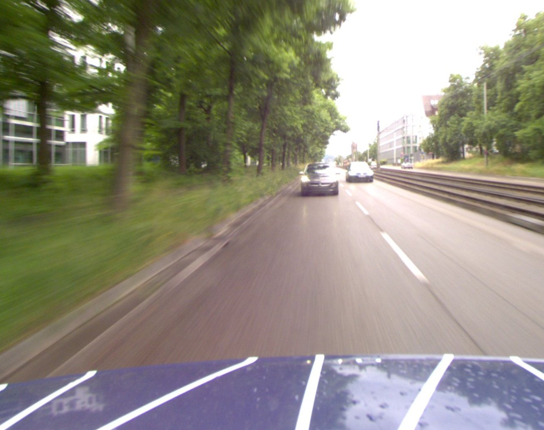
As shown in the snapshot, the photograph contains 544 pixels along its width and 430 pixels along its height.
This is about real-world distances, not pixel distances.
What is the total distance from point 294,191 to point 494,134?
118ft

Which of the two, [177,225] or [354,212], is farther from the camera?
[354,212]

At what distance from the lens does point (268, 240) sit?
843 cm

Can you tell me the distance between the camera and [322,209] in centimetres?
1281

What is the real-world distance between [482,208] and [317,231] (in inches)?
250

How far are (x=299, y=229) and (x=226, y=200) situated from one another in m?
2.43

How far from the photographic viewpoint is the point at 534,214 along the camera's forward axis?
10234 mm

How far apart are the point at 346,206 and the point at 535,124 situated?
28042 millimetres

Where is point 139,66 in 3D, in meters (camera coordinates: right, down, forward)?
(-2.16, -2.48, 6.42)

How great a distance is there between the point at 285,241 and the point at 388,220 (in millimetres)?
3431

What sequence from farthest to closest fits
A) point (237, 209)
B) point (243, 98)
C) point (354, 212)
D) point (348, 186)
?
1. point (348, 186)
2. point (243, 98)
3. point (354, 212)
4. point (237, 209)

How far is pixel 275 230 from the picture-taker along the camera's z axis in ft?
30.7

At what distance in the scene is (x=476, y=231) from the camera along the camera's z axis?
8192 millimetres

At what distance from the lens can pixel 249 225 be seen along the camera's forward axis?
10.1 metres

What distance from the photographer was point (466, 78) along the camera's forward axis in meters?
56.6

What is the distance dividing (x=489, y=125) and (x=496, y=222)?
1355 inches

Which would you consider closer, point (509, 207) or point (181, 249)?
point (181, 249)

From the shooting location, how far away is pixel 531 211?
1065 centimetres

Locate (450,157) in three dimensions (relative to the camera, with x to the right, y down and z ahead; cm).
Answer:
(3077, -963, 6065)

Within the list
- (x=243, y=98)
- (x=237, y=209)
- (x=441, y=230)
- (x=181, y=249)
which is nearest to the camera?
(x=181, y=249)

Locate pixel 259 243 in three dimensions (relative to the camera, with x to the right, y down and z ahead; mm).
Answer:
(-185, 575, 8191)

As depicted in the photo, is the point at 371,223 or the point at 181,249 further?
the point at 371,223

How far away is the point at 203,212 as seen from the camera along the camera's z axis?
332 inches
